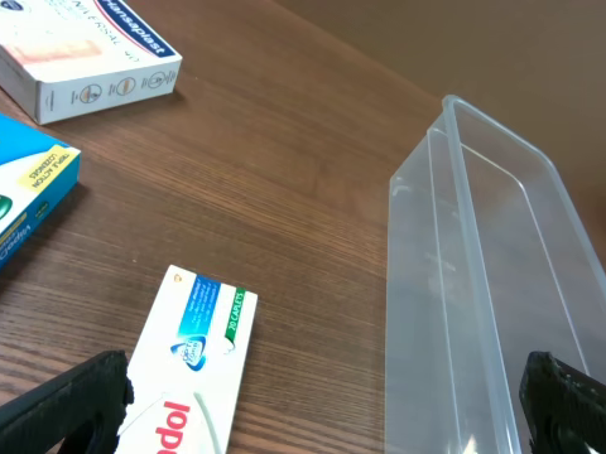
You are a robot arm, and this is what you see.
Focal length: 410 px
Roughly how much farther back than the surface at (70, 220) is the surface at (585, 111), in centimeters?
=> 35.7
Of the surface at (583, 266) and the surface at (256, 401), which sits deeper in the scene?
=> surface at (583, 266)
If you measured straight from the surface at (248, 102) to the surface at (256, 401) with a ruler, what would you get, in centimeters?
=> 26.1
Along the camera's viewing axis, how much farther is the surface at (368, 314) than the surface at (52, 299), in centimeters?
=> 8.7
